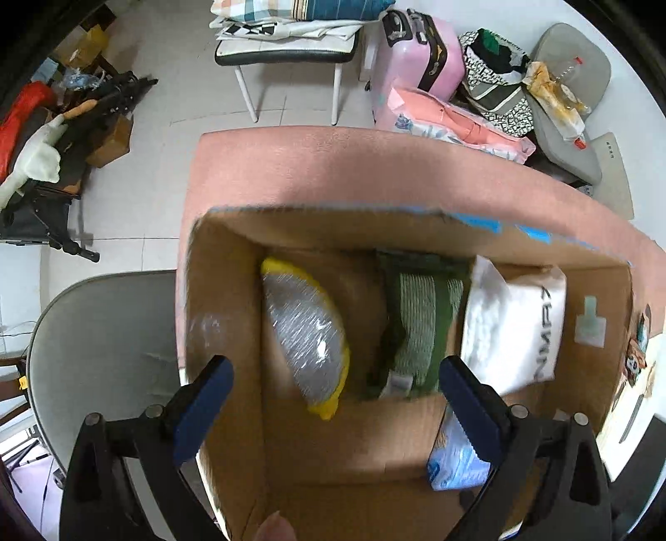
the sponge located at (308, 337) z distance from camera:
17.0 cm
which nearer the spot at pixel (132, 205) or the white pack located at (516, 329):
the white pack located at (516, 329)
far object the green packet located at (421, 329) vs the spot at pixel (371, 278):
the spot at pixel (371, 278)
